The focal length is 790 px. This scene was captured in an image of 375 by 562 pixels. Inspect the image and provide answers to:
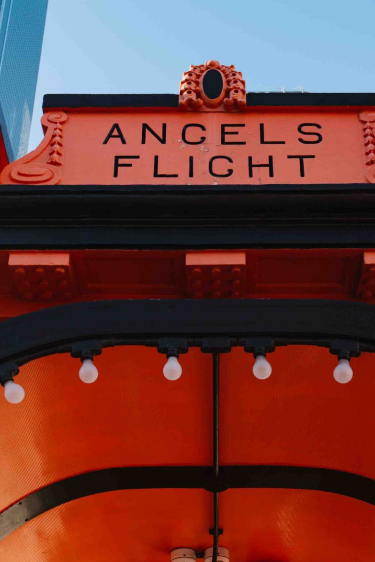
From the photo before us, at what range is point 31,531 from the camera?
710cm

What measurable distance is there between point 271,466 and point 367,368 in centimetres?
180

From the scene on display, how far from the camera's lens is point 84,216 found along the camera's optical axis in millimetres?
5426

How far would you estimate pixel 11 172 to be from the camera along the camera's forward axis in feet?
20.3

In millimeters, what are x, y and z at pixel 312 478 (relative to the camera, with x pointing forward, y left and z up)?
(6896, -1119, -1770)

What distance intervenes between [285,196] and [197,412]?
1918 millimetres

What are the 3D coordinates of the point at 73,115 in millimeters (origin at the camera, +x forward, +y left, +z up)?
(6704, 926, 1342)

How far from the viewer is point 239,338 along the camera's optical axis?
4836mm

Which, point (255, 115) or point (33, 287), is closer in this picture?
point (33, 287)

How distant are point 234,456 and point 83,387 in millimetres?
1753

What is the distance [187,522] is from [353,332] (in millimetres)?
3822

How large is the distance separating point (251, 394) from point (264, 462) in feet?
3.79

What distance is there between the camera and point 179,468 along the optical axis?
700cm

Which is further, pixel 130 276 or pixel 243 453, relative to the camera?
pixel 243 453

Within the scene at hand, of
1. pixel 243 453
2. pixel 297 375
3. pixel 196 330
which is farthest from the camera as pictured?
pixel 243 453

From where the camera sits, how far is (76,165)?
6.36 metres

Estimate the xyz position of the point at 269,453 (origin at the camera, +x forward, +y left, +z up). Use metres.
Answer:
(6.73, -0.71, -1.50)

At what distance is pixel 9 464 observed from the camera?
20.1 feet

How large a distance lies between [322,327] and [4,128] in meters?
3.47

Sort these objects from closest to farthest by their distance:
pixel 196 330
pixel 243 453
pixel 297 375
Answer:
pixel 196 330 < pixel 297 375 < pixel 243 453

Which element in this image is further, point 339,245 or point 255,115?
point 255,115

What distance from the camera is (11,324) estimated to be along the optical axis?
192 inches

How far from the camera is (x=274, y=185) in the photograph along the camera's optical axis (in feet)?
17.7
